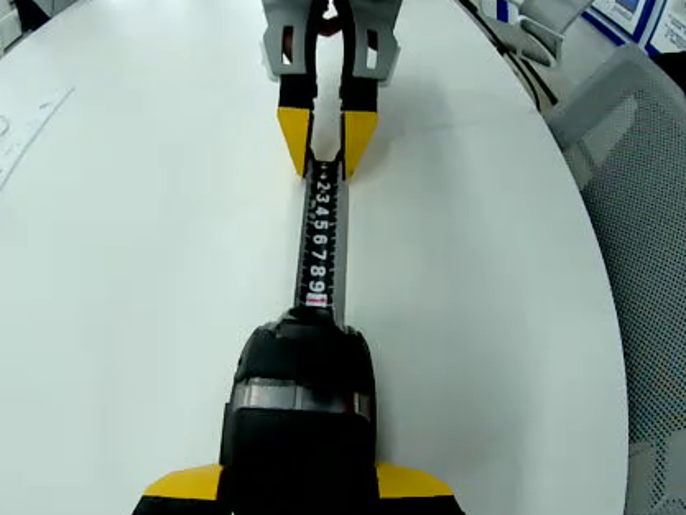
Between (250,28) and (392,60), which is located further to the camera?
(250,28)

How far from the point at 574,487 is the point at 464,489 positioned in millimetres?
89

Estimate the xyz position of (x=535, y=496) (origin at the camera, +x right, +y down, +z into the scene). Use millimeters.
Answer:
(122, 135, 148)

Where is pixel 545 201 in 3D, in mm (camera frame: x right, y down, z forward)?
(176, -54, 263)

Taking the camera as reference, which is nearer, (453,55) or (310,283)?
(310,283)

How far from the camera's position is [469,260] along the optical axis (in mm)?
222

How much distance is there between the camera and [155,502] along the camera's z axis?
64 millimetres

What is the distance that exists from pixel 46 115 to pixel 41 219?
0.22 meters

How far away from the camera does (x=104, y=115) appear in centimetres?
28.8

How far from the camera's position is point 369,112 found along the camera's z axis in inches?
8.27

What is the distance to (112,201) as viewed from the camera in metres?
0.23

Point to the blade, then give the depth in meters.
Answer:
(319,234), 0.213 meters

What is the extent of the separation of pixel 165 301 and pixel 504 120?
35.0 centimetres

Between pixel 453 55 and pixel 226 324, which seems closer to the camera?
pixel 226 324

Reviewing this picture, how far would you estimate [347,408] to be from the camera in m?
0.08

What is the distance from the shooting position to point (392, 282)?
0.683 ft

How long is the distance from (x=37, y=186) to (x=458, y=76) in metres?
0.46

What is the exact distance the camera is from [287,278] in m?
0.20
